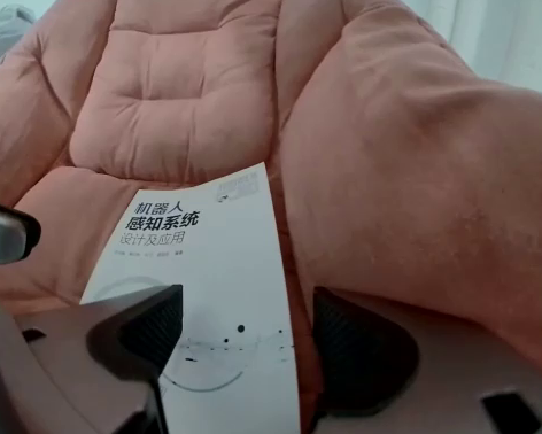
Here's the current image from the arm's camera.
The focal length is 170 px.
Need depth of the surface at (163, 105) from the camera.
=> 21.3 cm
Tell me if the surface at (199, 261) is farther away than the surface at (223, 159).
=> Nope
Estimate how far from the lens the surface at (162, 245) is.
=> 15.1 cm
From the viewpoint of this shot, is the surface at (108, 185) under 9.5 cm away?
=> Nope
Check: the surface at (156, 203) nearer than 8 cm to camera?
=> Nope
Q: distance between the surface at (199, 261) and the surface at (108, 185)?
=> 18.1 cm
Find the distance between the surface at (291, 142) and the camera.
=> 17.3 cm
